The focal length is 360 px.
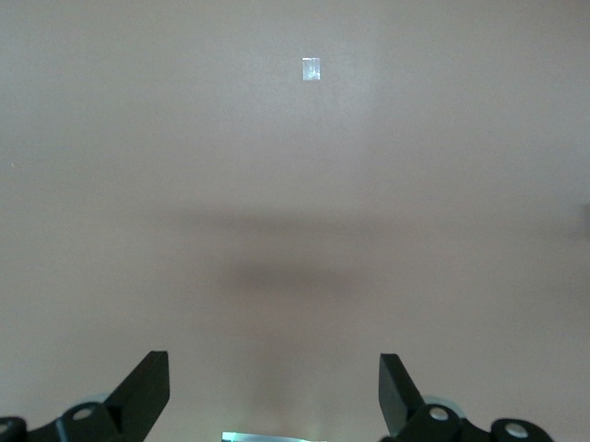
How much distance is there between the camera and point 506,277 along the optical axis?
58.2cm

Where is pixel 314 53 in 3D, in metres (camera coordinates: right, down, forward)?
(0.024, -0.242, 0.502)

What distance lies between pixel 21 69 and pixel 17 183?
0.169 meters

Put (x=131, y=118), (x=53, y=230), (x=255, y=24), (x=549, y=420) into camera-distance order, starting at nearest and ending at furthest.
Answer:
(x=255, y=24) → (x=131, y=118) → (x=53, y=230) → (x=549, y=420)

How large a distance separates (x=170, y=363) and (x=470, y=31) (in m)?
0.704

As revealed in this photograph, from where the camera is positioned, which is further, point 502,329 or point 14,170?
point 502,329

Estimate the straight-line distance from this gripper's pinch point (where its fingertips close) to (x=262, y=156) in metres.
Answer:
0.411

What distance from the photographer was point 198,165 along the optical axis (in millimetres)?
542

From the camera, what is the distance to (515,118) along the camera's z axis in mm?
521

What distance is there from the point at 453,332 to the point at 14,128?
76.8cm

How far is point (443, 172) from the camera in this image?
0.541 meters

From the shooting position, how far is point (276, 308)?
0.598 metres

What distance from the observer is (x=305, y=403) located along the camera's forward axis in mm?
644

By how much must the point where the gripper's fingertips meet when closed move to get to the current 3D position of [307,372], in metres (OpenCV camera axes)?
(0.027, 0.198, 0.464)

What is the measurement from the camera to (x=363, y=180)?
546mm

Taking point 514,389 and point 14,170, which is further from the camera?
point 514,389

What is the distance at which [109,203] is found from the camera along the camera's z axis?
55.7 centimetres

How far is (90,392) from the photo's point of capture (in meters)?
0.642

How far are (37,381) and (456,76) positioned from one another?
864mm

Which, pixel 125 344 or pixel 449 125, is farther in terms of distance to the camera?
pixel 125 344

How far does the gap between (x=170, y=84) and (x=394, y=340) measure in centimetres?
54.1

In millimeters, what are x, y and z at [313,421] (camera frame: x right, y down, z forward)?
(29, 362, 653)

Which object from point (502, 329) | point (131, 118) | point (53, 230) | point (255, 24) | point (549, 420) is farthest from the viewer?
point (549, 420)

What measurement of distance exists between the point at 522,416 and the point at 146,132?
811 mm

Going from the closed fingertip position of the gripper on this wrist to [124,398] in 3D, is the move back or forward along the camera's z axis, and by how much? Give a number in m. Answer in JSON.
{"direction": "back", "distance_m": 0.050}

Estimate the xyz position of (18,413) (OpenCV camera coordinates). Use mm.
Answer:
(-512, 347, 653)

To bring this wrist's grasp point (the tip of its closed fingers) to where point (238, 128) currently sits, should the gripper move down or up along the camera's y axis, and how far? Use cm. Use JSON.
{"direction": "up", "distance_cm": 20.5}
